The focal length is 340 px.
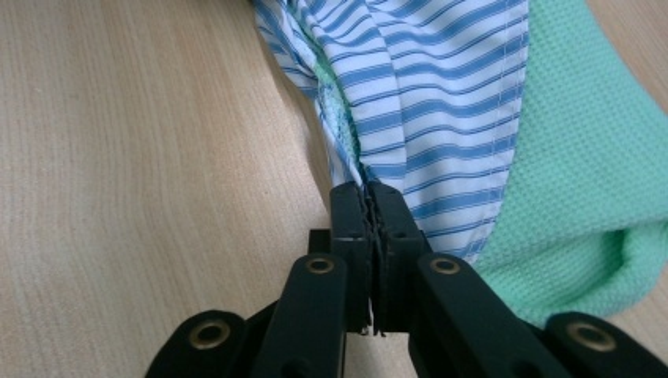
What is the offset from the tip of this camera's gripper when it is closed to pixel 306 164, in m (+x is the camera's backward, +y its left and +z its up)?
(-0.011, 0.019, 0.015)

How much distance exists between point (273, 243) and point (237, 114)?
49 mm

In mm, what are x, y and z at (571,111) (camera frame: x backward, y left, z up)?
(-130, -91, 30)

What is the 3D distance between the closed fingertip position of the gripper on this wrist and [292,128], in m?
0.040

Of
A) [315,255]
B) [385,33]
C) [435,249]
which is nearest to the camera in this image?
[315,255]

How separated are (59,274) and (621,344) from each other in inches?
5.30

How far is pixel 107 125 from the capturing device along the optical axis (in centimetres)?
11.7

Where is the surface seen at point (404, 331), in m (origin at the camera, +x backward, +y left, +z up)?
(-0.077, -0.016, -0.032)

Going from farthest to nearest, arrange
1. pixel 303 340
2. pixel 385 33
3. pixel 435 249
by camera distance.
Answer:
pixel 385 33
pixel 435 249
pixel 303 340

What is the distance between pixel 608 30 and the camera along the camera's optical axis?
16.9 cm

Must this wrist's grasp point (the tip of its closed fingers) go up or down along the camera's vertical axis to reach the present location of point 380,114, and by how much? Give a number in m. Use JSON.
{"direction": "up", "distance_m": 0.028}

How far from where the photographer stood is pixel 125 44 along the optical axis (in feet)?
0.416

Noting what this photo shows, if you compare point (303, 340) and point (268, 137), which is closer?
point (303, 340)

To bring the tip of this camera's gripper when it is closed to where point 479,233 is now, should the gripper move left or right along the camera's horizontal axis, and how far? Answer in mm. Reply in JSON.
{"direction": "right", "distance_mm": 33}

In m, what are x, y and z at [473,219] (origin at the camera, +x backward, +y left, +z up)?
(-0.098, -0.040, -0.009)

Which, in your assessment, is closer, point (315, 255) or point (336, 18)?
point (315, 255)

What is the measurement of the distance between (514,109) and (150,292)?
13.6 cm

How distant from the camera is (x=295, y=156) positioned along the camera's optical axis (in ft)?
0.406

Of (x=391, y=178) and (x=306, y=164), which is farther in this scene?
(x=306, y=164)

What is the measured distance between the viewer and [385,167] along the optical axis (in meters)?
0.099

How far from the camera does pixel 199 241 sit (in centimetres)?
11.0

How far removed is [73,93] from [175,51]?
0.038 metres

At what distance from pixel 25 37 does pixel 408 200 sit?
0.146 metres

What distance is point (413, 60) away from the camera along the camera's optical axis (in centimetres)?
11.6

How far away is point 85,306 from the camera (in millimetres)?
100

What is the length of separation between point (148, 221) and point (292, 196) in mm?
47

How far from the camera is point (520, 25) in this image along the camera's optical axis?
128 millimetres
